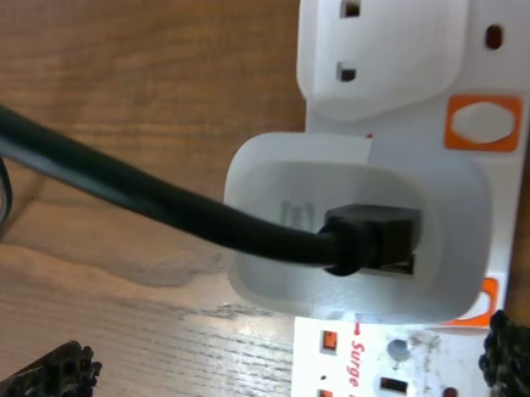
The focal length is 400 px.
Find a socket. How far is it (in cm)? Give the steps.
Position in the image: (423, 73)
Edges: (297, 60), (462, 60)
Apparent span = 462 - 297 = 165 px
Actual span ≈ 4.7 cm
Depth = focal length · actual span / apparent span = 400 · 4.7 / 165 = 11.4 cm
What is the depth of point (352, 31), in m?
0.117
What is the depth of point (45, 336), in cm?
22.0
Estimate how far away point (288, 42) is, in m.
0.154
